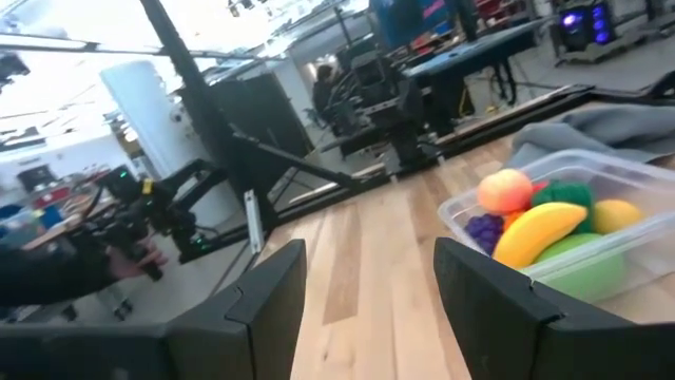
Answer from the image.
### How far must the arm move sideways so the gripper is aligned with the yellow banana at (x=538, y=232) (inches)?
right: 6.2 inches

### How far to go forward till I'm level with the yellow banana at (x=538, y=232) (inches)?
6.4 inches

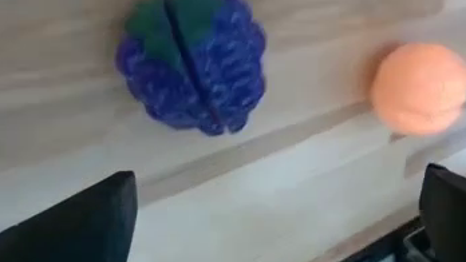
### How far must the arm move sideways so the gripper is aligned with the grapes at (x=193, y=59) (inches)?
left: 0.9 inches

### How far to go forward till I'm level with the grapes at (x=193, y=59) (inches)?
1.2 inches

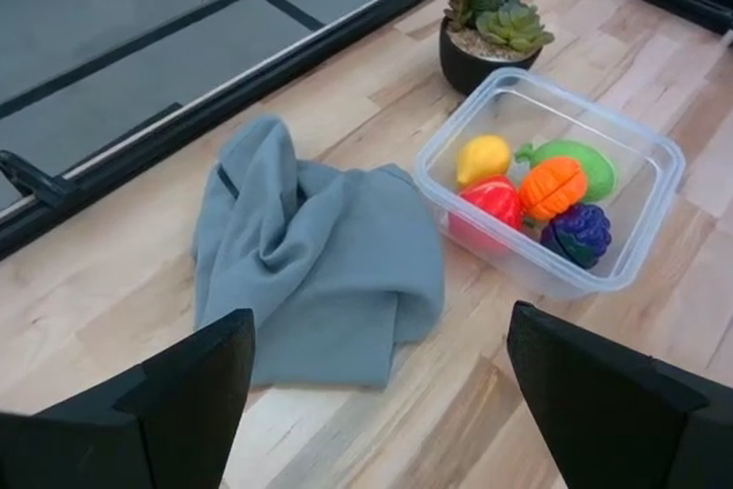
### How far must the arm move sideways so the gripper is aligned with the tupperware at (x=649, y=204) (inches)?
right: 9.0 inches

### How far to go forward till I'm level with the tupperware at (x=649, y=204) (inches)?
9.1 inches

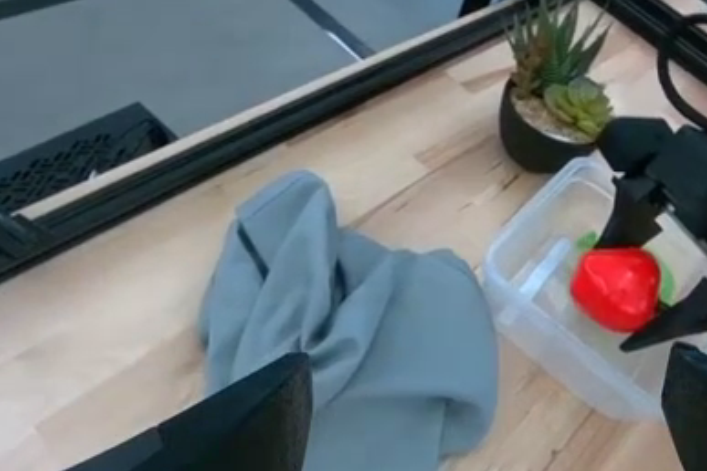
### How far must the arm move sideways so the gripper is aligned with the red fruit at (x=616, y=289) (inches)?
right: 4.4 inches

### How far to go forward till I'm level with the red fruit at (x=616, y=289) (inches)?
10.5 inches

